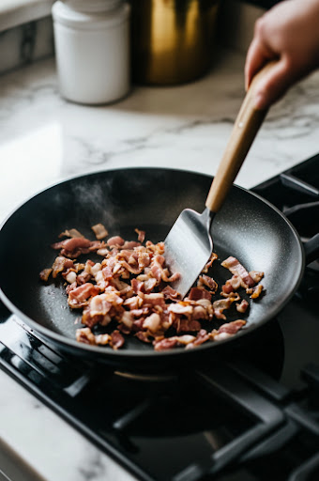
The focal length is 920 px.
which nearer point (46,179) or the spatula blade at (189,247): The spatula blade at (189,247).
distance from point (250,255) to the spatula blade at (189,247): 0.075m.
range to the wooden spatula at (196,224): 0.864m.
